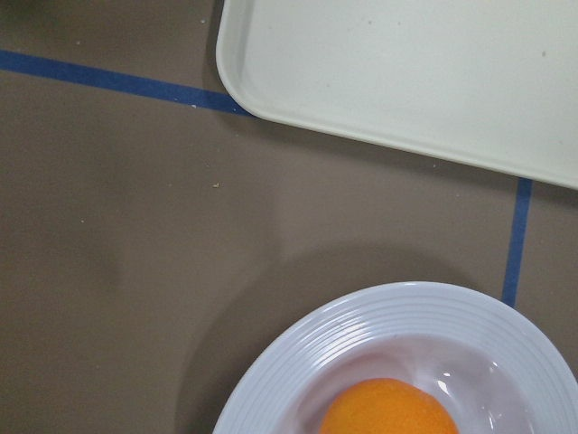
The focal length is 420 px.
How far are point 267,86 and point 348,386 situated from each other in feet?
0.57

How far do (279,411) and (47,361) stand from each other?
5.03 inches

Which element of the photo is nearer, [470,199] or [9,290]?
[9,290]

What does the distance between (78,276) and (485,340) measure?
0.22 m

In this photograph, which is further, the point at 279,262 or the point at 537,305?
the point at 537,305

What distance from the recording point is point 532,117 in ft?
0.87

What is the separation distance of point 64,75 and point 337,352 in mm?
206

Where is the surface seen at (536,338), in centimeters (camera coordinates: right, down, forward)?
(13.6, 6.6, 23.0)

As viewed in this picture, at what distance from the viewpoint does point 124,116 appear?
9.00 inches

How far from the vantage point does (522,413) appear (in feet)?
0.78

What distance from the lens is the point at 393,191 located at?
0.25m

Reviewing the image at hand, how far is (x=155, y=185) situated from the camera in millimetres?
232

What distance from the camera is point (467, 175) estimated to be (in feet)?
0.85

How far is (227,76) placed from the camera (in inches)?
8.79

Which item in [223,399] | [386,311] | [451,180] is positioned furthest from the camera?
[451,180]

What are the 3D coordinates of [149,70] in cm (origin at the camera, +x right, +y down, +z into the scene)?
(-7.7, -8.1, 23.0)

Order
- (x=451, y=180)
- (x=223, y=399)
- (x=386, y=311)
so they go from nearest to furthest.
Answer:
(x=386, y=311), (x=223, y=399), (x=451, y=180)

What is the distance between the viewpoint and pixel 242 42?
0.758 ft

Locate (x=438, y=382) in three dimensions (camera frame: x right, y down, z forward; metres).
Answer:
(0.087, 0.095, 0.243)

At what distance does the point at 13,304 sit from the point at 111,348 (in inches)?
2.20

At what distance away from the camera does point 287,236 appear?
0.24 meters

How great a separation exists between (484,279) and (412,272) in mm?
49

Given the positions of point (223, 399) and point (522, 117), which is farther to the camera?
point (522, 117)
